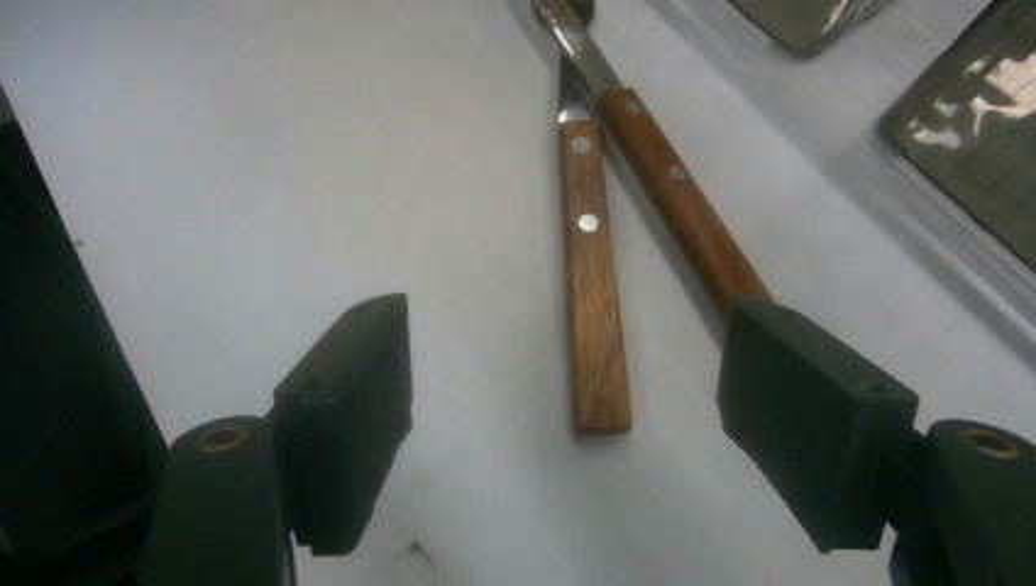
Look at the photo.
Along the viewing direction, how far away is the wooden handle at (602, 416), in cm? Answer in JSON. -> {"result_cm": 14.3}
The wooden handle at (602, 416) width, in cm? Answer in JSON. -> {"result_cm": 1.3}
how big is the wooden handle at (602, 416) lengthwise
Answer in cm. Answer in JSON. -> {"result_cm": 9.6}
